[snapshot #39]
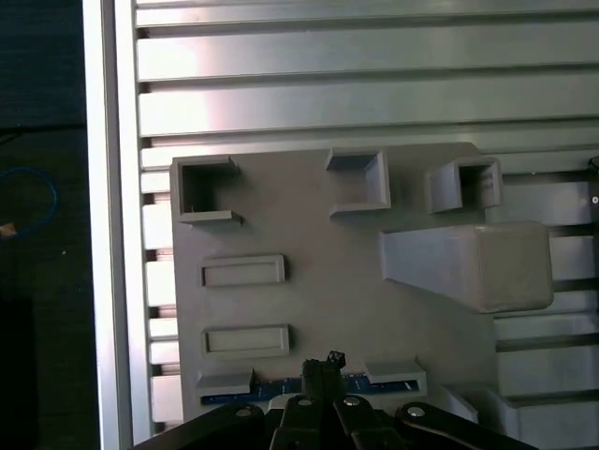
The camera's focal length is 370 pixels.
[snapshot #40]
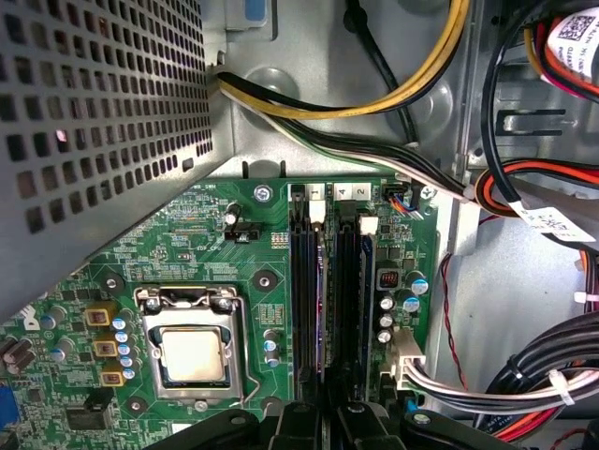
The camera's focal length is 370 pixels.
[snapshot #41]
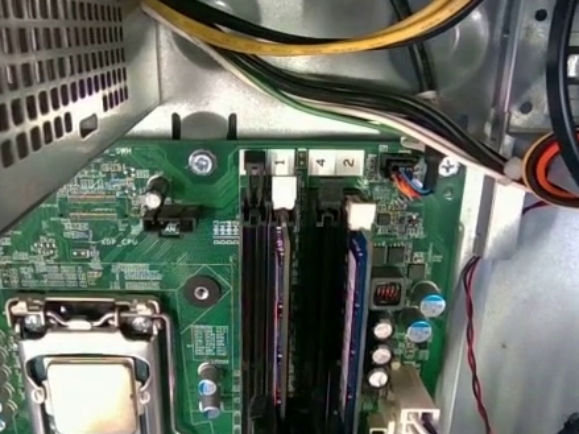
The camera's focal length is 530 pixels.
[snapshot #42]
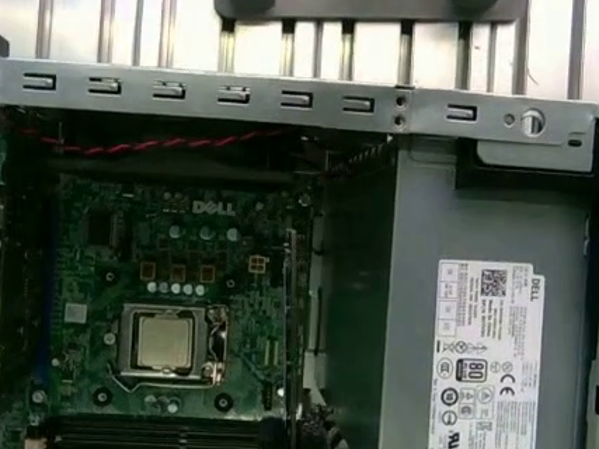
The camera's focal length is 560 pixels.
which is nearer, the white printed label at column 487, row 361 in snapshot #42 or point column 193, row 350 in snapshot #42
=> white printed label at column 487, row 361 in snapshot #42
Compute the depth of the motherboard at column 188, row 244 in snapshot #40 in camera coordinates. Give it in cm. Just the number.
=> 17.5
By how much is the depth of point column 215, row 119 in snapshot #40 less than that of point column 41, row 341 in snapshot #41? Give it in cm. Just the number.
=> 3.0
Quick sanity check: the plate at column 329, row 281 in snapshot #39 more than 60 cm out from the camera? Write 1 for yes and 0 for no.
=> 0
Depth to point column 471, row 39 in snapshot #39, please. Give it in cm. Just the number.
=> 26.7
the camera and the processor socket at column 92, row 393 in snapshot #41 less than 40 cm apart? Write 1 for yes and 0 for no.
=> 1
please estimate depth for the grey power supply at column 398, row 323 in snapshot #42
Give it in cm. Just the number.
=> 21.7
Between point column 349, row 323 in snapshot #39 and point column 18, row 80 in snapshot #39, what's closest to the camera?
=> point column 349, row 323 in snapshot #39
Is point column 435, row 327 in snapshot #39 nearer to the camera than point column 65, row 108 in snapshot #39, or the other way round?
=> point column 435, row 327 in snapshot #39
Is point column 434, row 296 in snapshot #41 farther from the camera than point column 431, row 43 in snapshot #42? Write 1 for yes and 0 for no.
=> 0
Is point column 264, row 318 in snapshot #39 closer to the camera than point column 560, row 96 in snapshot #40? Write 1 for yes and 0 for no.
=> 0
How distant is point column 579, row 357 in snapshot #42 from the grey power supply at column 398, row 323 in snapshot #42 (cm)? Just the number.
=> 7.3
